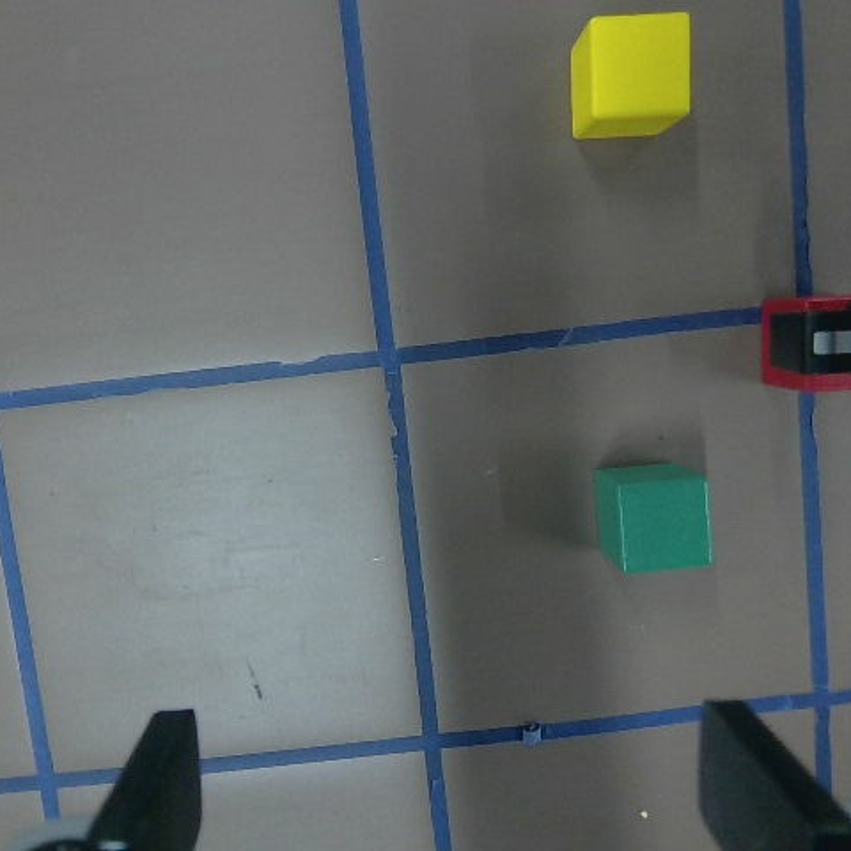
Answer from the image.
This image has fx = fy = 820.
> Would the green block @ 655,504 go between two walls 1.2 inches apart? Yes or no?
no
